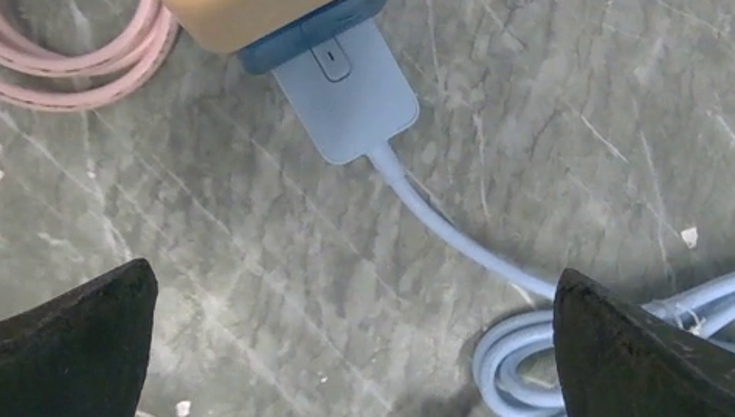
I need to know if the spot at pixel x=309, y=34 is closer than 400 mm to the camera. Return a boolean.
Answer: true
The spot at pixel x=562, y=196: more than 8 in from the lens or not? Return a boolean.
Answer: true
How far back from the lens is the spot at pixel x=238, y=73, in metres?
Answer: about 0.278 m
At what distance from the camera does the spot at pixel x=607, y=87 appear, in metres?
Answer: about 0.303 m
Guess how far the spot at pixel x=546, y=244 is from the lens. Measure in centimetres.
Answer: about 30.5 cm
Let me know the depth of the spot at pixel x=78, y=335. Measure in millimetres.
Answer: about 111 mm
